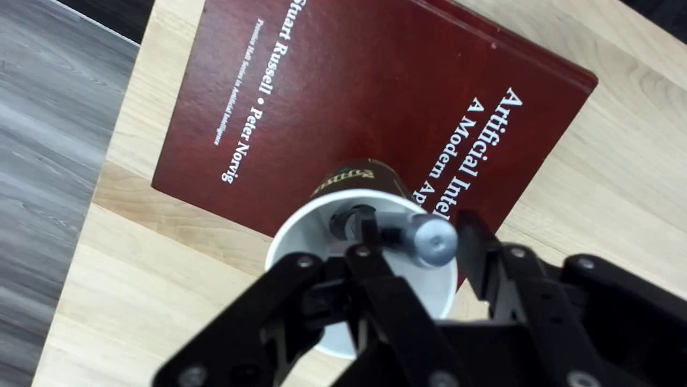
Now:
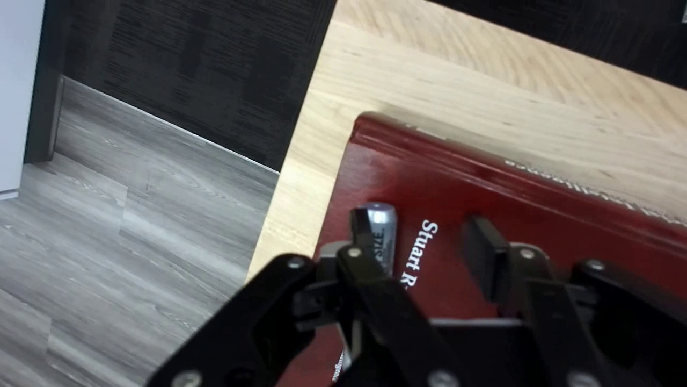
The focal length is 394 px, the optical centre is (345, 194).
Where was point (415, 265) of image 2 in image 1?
[285, 36]
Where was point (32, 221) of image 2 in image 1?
out of view
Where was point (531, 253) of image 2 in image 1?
on the gripper
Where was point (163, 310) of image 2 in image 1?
[34, 208]
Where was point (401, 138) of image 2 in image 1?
out of view
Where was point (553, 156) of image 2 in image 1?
out of view
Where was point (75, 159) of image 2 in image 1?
out of view
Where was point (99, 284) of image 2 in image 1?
out of view
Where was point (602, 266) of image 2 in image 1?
on the gripper
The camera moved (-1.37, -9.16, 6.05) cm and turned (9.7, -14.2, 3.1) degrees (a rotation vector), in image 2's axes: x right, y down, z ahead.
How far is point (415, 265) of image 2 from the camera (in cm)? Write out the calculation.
Match in image 1: (285, 36)
Lens distortion: small
Corrected for the turn = (285, 36) rotated by (-9.7, 14.2, -3.1) degrees = (378, 111)
Parallax in y = 111 − 265 = -154 px
Pixels from centre = 111 − 194 = -83 px
Depth = (focal length × move down − pixels from centre × move ahead) ÷ parallax = (394 × (-9.16) − (-83) × 6.05) ÷ (-154) = (-3609.04 − (-502.15)) ÷ (-154) = -3106.89 ÷ (-154) = 20.2 cm
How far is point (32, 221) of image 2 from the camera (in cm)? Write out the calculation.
Match in image 1: out of view, so can't triangulate
Depth ≈ 151.6 cm
